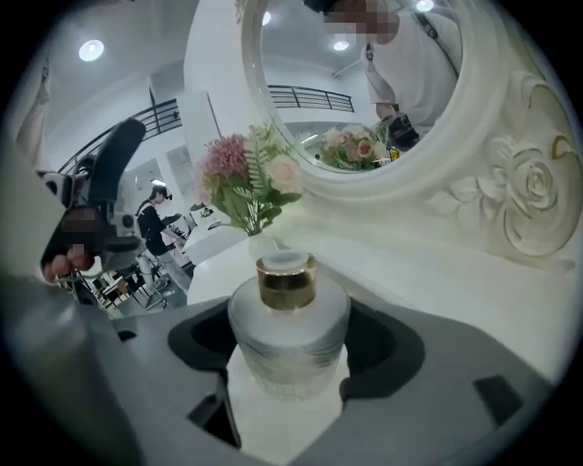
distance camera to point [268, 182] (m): 0.157
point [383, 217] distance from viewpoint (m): 0.189
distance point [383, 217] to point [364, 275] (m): 0.105
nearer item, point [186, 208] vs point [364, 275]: point [364, 275]
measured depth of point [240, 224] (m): 0.252
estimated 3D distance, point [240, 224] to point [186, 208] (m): 2.861
